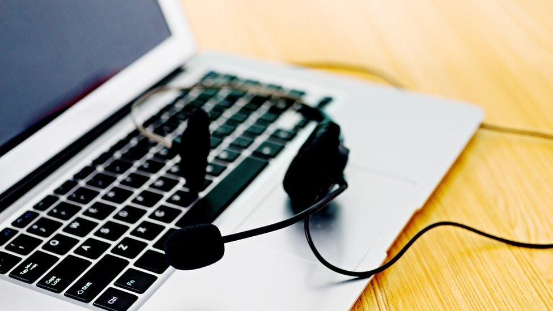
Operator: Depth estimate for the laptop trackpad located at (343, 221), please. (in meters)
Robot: Maybe 0.500 meters.
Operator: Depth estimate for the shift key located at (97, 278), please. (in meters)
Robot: Maybe 0.464 meters.
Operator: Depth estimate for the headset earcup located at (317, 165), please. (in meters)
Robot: Maybe 0.496 meters.
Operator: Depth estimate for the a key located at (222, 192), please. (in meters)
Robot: Maybe 0.527 meters.
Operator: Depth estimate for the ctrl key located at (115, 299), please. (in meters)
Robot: Maybe 0.452 meters.
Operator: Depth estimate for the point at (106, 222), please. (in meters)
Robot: Maybe 0.502 meters.
